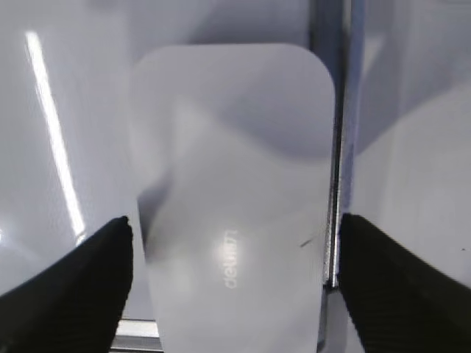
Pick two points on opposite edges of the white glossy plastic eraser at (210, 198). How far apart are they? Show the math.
Physical size: about 5.9 cm
Opposite edges: (137, 198), (327, 198)
Size in pixels = 327 - 137 = 190 px
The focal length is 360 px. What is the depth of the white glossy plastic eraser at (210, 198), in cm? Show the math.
Depth = focal length * physical size / size in pixels = 360 * 5.9 / 190 = 11.2 cm
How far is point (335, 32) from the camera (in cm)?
12.3
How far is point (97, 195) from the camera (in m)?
0.158
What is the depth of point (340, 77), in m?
0.127
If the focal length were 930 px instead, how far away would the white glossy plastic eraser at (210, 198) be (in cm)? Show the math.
Depth = focal length * physical size / size in pixels = 930 * 5.9 / 190 = 28.9 cm
